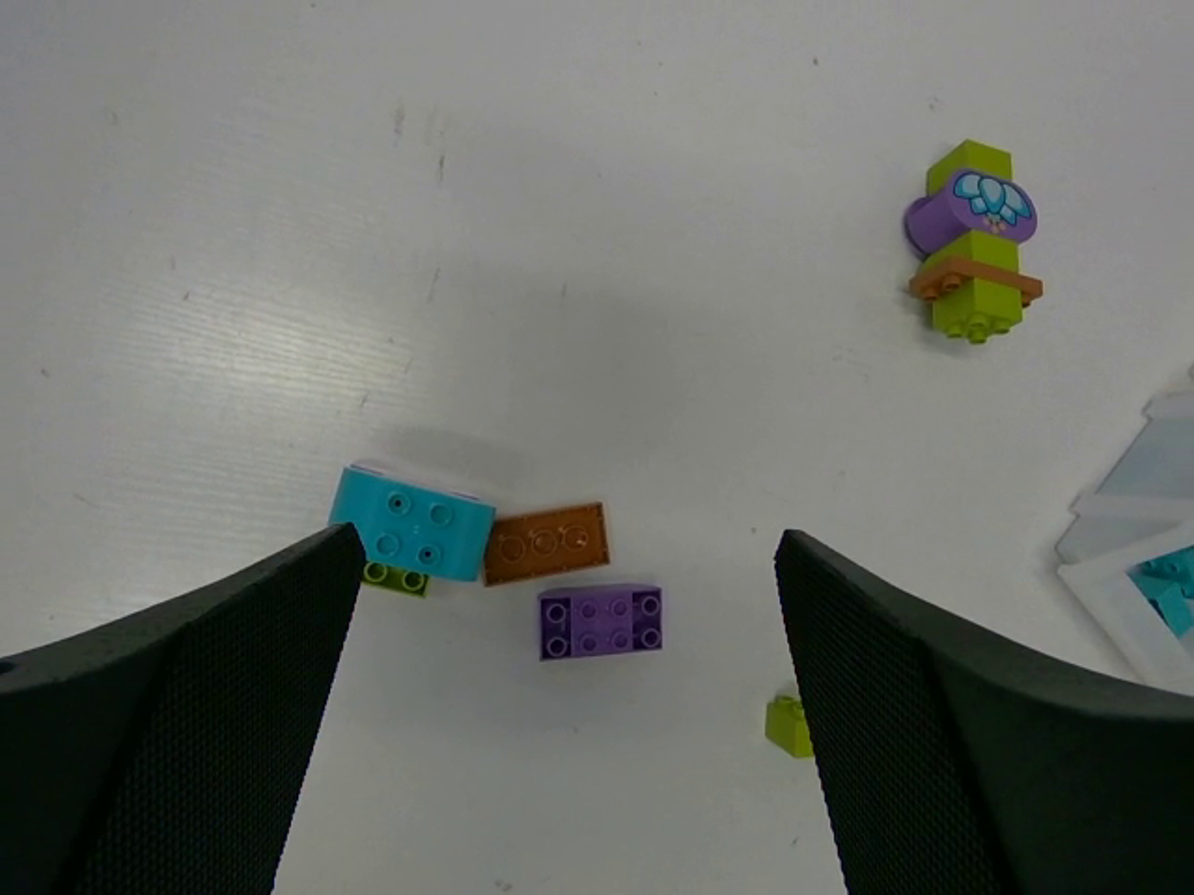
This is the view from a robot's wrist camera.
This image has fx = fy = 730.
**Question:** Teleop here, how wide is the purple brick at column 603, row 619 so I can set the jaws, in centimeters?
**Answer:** Around 3.3 centimeters.

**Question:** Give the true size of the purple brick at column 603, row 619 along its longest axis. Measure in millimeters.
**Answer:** Around 61 millimeters.

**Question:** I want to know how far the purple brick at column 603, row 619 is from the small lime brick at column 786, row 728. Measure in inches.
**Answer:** Around 4.7 inches.

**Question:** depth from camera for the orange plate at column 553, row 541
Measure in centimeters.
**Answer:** Around 36.4 centimeters.

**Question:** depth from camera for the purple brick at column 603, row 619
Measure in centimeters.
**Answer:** Around 35.9 centimeters.

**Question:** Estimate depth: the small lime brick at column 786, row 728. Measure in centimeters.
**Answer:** Around 38.5 centimeters.

